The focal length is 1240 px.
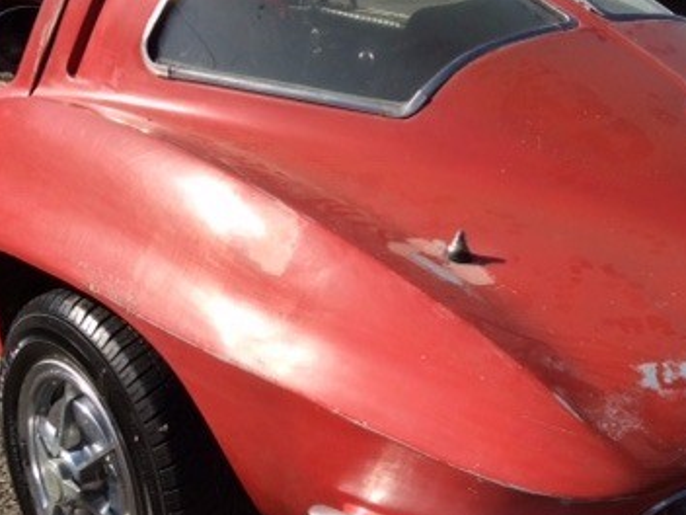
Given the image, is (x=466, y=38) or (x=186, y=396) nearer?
(x=186, y=396)

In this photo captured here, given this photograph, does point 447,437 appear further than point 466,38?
No

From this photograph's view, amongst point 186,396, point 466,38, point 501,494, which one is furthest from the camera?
point 466,38

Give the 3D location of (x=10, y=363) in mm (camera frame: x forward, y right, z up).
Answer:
(2697, -713, -229)

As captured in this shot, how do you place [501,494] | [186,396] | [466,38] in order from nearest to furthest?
[501,494] < [186,396] < [466,38]

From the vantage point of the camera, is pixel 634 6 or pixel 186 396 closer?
pixel 186 396

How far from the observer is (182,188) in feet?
7.75

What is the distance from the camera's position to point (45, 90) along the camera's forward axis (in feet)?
9.42

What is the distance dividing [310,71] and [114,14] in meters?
0.50

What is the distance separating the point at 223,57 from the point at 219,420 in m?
0.88

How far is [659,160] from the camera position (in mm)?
2513

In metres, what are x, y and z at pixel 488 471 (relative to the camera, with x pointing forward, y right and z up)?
(1.89, 0.22, -0.33)

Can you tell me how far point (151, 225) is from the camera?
2363mm

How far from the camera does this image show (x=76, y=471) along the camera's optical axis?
2.62 metres

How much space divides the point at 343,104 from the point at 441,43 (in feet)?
0.96

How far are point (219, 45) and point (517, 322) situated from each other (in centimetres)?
105

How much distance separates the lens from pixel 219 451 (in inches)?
91.8

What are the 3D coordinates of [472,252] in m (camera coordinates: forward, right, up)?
(2.21, 0.23, 0.01)

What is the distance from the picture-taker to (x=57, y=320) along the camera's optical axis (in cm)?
249

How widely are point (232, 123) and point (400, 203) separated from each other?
457mm

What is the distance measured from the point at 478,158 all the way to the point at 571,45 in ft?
1.59

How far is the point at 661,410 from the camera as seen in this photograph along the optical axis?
76.6 inches

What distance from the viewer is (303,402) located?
2.05 metres
